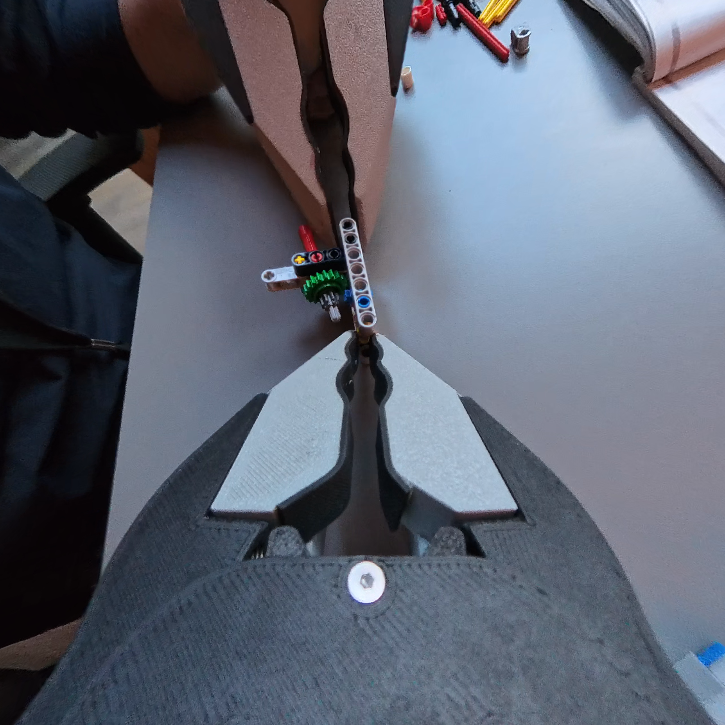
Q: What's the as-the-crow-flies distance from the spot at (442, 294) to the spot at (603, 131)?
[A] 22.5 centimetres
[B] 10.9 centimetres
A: [B]
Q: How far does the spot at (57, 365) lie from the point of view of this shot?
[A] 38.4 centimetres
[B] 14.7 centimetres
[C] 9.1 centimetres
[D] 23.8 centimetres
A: [D]
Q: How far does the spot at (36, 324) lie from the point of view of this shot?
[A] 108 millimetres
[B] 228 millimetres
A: [B]
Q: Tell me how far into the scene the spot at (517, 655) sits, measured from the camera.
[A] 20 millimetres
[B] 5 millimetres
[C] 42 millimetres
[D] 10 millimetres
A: [C]
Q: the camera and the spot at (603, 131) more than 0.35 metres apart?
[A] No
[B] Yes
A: [A]
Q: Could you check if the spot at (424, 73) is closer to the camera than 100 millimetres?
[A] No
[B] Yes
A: [A]
